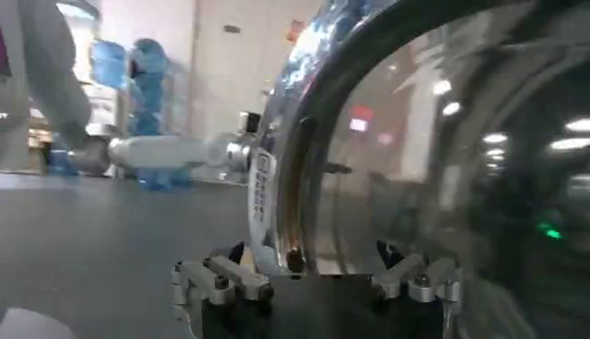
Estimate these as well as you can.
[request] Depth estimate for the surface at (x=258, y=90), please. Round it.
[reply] 2.5 m.
